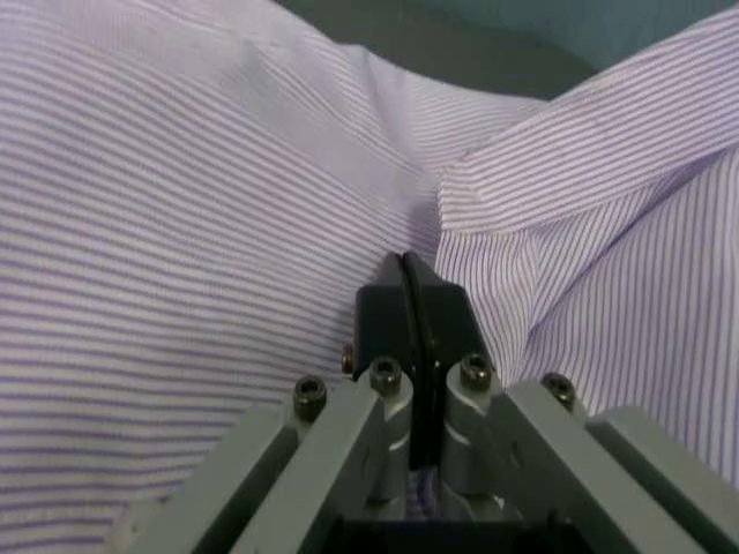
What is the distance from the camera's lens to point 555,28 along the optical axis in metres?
0.469

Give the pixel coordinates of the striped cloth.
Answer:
(173, 197)

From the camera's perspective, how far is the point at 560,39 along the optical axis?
0.480 metres

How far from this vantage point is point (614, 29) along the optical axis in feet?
1.602
